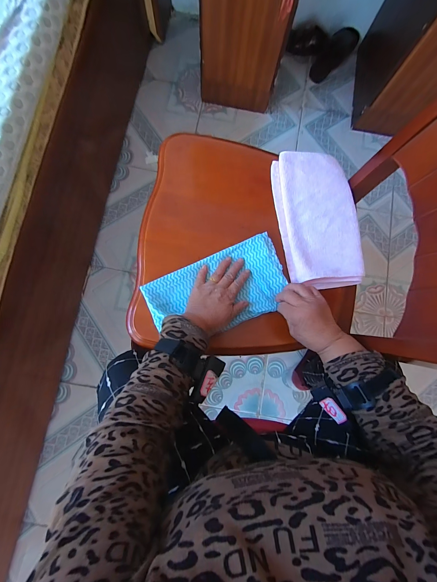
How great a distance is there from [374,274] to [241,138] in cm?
72.0

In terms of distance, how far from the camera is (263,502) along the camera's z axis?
198 mm

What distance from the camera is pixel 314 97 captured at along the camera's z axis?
3.308ft

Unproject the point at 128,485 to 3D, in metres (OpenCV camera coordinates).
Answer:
(-0.079, 0.172, 0.220)

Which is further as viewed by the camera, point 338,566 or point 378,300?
point 378,300

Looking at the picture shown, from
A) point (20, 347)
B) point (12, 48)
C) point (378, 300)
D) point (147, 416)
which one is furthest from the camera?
point (378, 300)

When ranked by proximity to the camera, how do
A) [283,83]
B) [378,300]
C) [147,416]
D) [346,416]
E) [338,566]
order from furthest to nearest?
[283,83], [378,300], [346,416], [147,416], [338,566]

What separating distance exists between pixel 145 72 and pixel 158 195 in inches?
34.08

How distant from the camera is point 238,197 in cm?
48.9

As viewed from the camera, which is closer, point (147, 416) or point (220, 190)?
point (147, 416)

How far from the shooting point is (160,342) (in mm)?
359

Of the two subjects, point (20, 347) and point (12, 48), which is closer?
point (12, 48)

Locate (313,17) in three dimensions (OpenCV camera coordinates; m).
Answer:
(0.383, -1.096, 1.003)

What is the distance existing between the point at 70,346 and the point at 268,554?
2.696 ft

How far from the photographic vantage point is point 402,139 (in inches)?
15.59

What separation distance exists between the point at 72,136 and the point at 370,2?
1156 mm

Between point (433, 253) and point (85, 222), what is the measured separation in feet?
2.86

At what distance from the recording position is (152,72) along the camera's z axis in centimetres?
98.6

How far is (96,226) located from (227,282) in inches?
25.30

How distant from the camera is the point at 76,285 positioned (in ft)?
2.64

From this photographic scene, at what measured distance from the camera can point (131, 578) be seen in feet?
0.53

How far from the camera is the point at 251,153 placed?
19.78 inches

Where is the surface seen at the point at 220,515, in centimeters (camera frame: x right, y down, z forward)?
(0.1, 16.9, 18.8)
